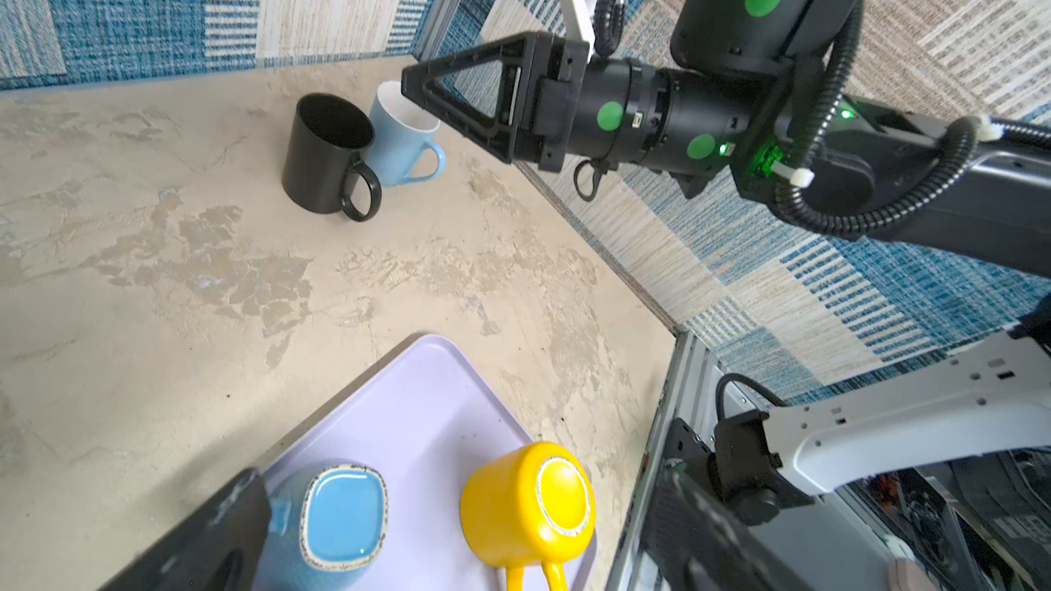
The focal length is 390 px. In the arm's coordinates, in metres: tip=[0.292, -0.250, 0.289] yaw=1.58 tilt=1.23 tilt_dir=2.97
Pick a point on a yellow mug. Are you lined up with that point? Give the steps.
Yellow mug: pixel (529, 495)
Where the gripper would land, going straight down: (328, 571)
Offset right in the image ≈ 0.138 m
Offset up in the image ≈ 0.049 m
Image right, in the arm's axes = (cos(yaw), sin(yaw)) = (cos(1.58), sin(1.58)) = (-0.009, 1.000)
Image up, in the arm's axes = (-sin(yaw), cos(yaw)) = (-1.000, -0.009)
Move = offset right * image right + offset up * image up = 0.138 * (-0.009, 1.000) + 0.049 * (-1.000, -0.009) = (-0.050, 0.138) m
Goal = tip + move = (0.292, -0.250) + (-0.050, 0.138) = (0.242, -0.112) m
Length of the move = sqrt((-0.050)^2 + 0.138^2) = 0.147 m
Lined up (within 0.02 m)? 0.147 >= 0.02, so no
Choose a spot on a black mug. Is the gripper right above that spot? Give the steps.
Black mug: pixel (345, 129)
Where the gripper would land, going straight down: (328, 571)
Offset right in the image ≈ -0.063 m (measured parallel to the ground, though from here the point appears right of the landing spot)
Offset up in the image ≈ 0.387 m
Image right, in the arm's axes = (cos(yaw), sin(yaw)) = (cos(1.58), sin(1.58)) = (-0.009, 1.000)
Image up, in the arm's axes = (-sin(yaw), cos(yaw)) = (-1.000, -0.009)
Move = offset right * image right + offset up * image up = -0.063 * (-0.009, 1.000) + 0.387 * (-1.000, -0.009) = (-0.386, -0.066) m
Goal = tip + move = (0.292, -0.250) + (-0.386, -0.066) = (-0.094, -0.316) m
Length of the move = sqrt((-0.386)^2 + (-0.066)^2) = 0.392 m
Lined up (within 0.02 m)? 0.392 >= 0.02, so no
